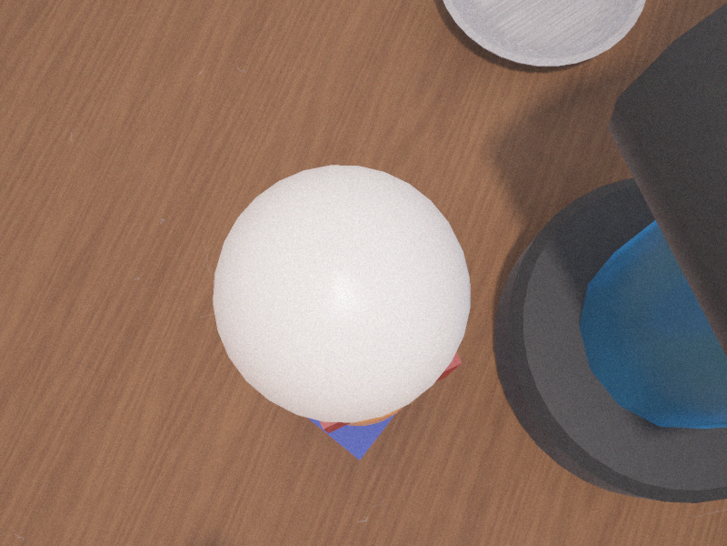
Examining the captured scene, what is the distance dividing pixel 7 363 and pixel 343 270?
217 mm

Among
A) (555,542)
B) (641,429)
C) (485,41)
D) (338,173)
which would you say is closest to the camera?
(338,173)

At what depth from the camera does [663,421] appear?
23.8 cm

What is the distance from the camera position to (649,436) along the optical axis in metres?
0.246

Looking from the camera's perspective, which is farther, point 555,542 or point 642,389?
point 555,542

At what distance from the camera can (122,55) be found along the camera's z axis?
1.025 ft

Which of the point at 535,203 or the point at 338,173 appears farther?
the point at 535,203

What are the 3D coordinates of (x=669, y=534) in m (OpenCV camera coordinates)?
(0.106, 0.091, 0.273)

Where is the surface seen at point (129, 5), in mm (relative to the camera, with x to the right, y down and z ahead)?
(-95, -108, 317)

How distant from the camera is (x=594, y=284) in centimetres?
24.8

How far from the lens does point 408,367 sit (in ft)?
0.384

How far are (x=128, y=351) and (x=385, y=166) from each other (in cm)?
11.8

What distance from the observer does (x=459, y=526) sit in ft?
0.897

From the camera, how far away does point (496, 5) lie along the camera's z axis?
314mm

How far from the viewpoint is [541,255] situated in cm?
25.9

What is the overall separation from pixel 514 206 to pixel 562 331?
0.064m

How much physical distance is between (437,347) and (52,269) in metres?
0.216
